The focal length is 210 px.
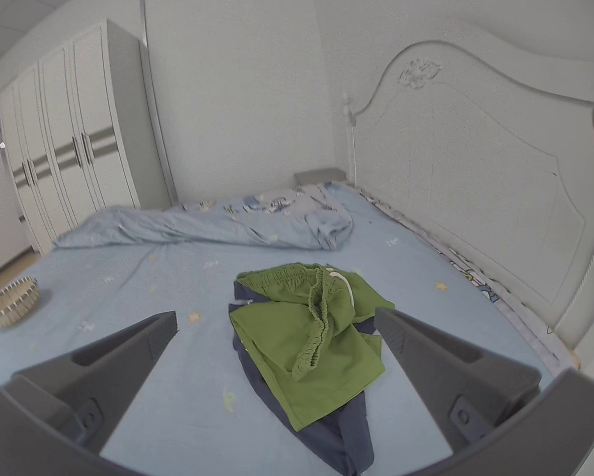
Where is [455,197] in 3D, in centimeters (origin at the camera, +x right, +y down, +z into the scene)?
(48.2, -10.5, 56.4)

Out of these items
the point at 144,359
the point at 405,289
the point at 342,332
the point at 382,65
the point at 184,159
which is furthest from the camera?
the point at 184,159

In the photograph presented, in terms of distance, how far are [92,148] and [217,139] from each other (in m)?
1.024

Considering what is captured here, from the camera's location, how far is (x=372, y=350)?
0.337m

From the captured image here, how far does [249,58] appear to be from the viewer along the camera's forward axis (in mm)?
1347

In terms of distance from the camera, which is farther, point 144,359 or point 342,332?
point 342,332

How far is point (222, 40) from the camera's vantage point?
1.228 meters

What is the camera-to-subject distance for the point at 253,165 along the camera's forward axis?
1764 mm

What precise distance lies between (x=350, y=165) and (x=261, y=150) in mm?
819

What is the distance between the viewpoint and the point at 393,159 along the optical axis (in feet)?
2.776

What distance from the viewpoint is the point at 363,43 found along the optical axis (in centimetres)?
75.7

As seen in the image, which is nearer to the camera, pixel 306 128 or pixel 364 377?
pixel 364 377

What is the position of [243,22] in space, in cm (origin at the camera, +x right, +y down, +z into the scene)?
(-39.2, -176.0, 117.9)

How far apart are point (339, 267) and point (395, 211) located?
45.5 cm

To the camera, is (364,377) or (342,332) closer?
(364,377)

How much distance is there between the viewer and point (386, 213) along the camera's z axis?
0.877 m

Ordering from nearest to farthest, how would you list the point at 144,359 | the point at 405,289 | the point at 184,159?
the point at 144,359 < the point at 405,289 < the point at 184,159

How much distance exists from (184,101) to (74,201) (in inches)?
50.08

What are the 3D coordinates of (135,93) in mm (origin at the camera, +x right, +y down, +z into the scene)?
(-1255, -1105, 1134)

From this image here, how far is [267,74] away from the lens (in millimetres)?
1432

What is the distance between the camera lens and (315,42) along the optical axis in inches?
53.12

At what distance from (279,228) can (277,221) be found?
0.041m

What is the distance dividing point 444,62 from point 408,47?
0.600ft
